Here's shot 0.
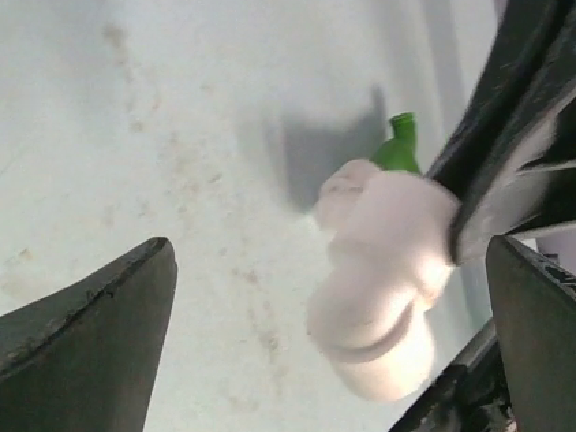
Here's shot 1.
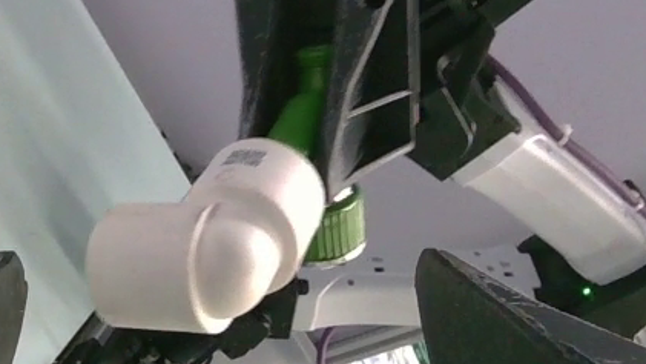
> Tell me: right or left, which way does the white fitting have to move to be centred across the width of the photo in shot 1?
Right
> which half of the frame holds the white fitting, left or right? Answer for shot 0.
Right
